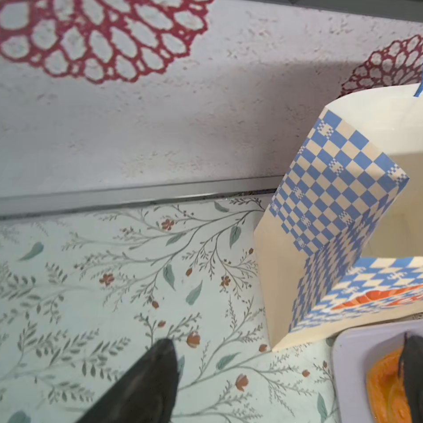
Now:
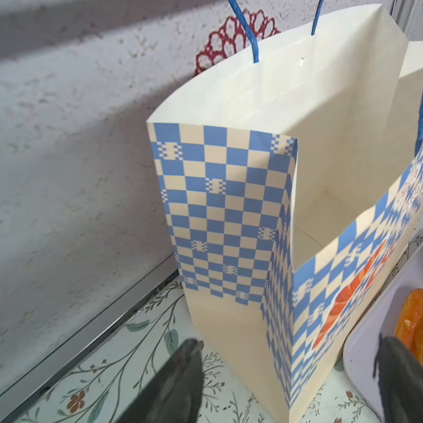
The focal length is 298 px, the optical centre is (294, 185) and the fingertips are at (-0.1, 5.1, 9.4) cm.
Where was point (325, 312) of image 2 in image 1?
[355, 294]
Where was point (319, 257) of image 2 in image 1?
[378, 260]
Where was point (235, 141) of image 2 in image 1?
[368, 151]
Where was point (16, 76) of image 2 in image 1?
[258, 12]
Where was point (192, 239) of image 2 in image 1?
[297, 185]
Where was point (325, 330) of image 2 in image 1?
[345, 305]
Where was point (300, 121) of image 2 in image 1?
[420, 152]
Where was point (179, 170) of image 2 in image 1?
[321, 143]
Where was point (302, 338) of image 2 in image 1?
[332, 296]
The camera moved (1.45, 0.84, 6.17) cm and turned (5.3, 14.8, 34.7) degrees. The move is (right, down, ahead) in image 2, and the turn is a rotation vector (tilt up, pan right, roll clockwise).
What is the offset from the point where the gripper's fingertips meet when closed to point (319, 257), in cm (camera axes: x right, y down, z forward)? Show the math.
Match in image 1: (378, 260)
Lens distortion: small, but non-square pixels can throw off triangulation
Estimated depth ≈ 12.8 cm
Right of the camera ≈ 1.0 cm
Down from the camera ≈ 2.9 cm
Offset = (right, down, depth) - fingertips = (1.0, 2.9, 12.8) - (-0.1, 5.1, 9.4) = (1.1, -2.2, 3.4) cm
If I closed now, would that point be between the fingertips? no
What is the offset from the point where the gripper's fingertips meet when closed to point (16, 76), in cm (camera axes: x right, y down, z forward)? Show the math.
Match in image 1: (258, 12)
Lens distortion: small, but non-square pixels can throw off triangulation
Estimated depth ≈ 20.2 cm
Right of the camera ≈ -18.9 cm
Down from the camera ≈ -6.9 cm
Offset = (right, down, depth) - fingertips = (-18.9, -6.9, 20.2) - (-0.1, 5.1, 9.4) = (-18.8, -12.0, 10.8) cm
If I closed now, would that point be between the fingertips? no
